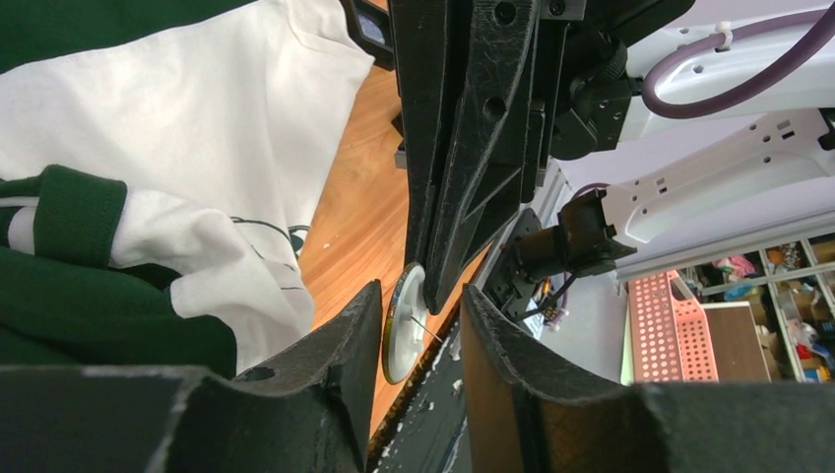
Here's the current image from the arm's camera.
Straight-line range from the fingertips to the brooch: 1.5 cm.
